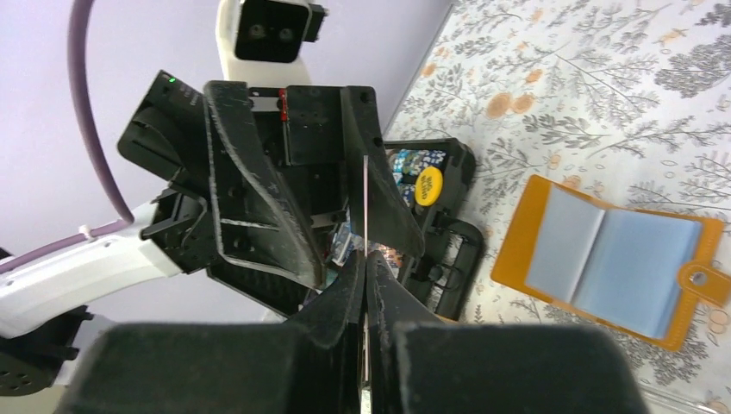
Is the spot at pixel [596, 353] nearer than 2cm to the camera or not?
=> No.
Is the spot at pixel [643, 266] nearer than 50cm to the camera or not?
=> Yes.
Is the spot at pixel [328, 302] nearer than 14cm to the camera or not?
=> Yes.
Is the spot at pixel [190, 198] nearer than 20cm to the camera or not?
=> No.
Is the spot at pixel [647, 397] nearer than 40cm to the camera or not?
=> Yes.
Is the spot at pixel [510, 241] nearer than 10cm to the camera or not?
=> No.
